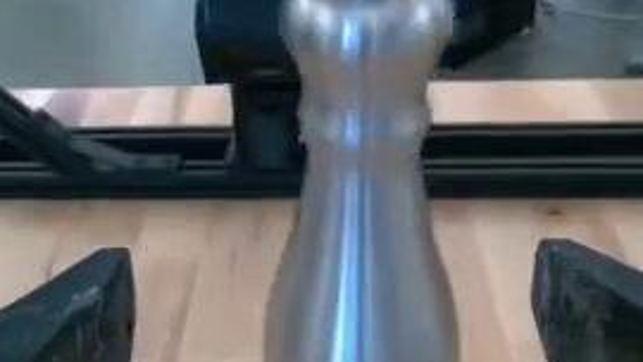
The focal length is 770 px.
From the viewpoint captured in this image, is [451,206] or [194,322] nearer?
[194,322]

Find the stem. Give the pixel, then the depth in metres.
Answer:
[363,208], 0.190 metres

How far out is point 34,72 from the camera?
7.698ft

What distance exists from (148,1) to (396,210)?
2.833 m

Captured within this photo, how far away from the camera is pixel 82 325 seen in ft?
0.266

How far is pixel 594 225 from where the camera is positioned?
19.79 inches

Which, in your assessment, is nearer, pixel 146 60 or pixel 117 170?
pixel 117 170

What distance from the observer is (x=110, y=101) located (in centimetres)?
65.8

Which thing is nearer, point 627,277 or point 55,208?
point 627,277

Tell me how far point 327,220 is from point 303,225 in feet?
0.035

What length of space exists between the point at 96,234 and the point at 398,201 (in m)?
0.352

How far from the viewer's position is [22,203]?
1.739 feet

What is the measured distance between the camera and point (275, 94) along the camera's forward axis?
496 mm

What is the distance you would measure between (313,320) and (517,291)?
0.885 ft

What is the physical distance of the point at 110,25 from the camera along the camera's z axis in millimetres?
2659

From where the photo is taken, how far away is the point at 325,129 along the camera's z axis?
0.183 metres

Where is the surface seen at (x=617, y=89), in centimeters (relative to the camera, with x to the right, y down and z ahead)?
(24.3, -7.6, 65.8)

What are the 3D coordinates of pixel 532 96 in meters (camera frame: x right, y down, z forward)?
(0.171, -0.070, 0.647)
